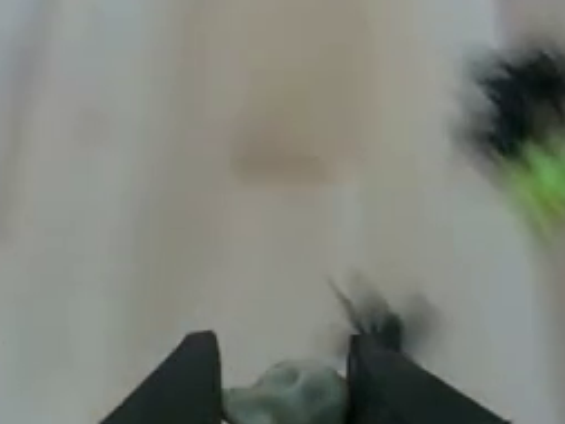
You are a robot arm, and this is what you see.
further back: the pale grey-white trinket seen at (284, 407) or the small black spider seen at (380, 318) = The small black spider
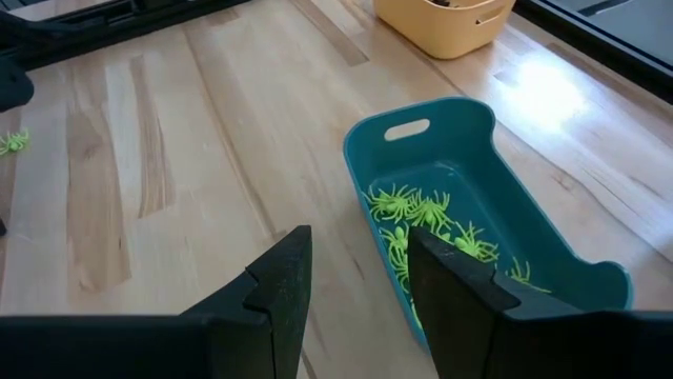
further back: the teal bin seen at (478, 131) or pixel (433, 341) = The teal bin seen at (478, 131)
